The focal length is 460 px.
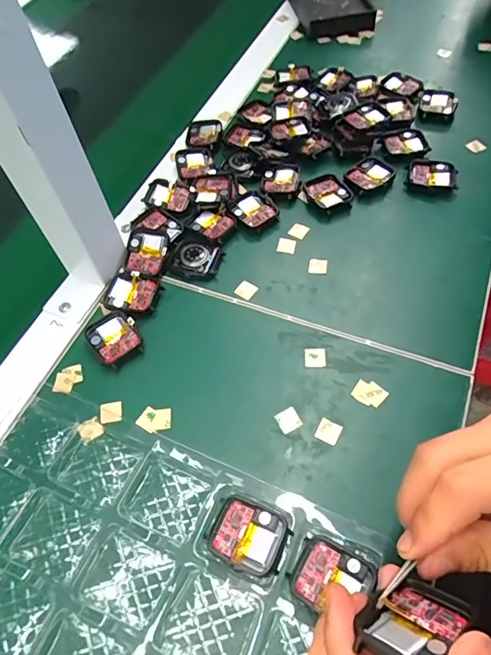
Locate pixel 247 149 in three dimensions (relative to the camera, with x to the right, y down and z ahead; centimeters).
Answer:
(0.2, -18.1, 46.5)

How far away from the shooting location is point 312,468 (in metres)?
0.309

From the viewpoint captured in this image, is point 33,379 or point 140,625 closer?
point 140,625

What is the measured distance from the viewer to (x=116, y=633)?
264mm

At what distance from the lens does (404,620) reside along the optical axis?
19.0cm

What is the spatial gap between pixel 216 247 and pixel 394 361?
0.181m

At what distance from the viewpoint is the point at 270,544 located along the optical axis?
0.273 metres

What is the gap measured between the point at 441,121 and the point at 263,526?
45.5 cm

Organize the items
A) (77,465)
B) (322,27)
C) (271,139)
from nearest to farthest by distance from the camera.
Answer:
(77,465), (271,139), (322,27)

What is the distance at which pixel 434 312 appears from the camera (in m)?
0.375

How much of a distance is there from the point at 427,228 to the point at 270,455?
256 mm

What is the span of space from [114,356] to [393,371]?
8.41 inches

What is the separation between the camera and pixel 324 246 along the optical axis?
41.0 centimetres

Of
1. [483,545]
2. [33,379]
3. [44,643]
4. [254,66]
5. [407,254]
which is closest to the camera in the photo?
[483,545]

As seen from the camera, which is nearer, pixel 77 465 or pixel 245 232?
pixel 77 465

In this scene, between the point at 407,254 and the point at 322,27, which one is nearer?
the point at 407,254

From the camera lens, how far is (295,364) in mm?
351

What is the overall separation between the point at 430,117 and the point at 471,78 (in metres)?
0.163

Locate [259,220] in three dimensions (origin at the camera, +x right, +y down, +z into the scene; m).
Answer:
(0.013, -0.099, 0.424)

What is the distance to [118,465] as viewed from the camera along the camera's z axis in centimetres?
31.4

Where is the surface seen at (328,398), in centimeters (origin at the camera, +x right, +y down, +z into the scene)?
(6.0, 5.2, 33.4)

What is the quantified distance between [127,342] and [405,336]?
0.715 ft

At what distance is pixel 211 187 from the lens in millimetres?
439
